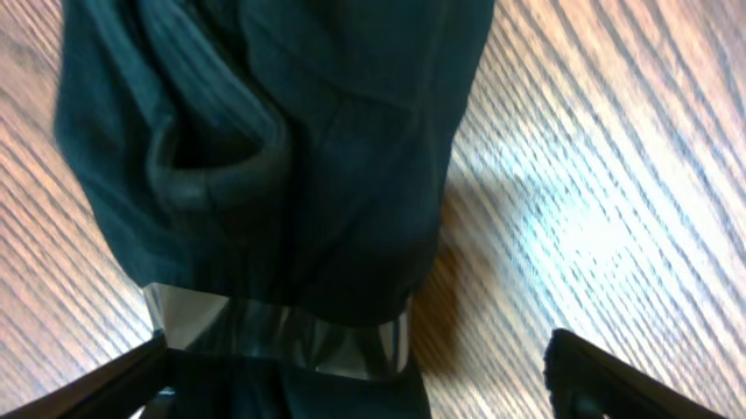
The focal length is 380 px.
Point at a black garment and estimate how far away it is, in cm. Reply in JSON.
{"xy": [260, 114], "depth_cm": 10.7}
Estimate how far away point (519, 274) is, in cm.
11.9
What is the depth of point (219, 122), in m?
0.110
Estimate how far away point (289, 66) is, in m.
0.106
